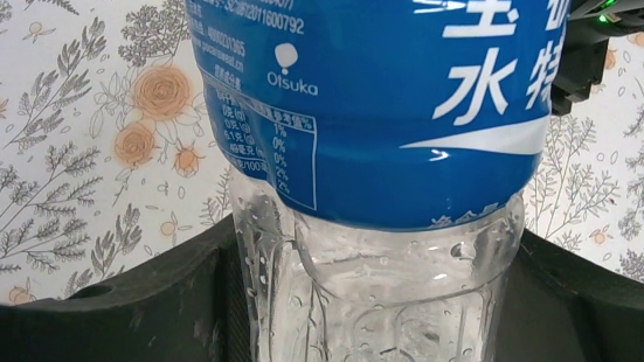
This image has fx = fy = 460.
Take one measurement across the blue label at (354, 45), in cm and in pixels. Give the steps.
True span ≈ 5.7 cm
Endpoints: (190, 27), (557, 69)
Span in pixels = √((557 - 190)² + (69 - 27)²) = 369 px
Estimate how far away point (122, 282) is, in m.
0.081
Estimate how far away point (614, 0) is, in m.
0.131
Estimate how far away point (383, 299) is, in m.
0.077
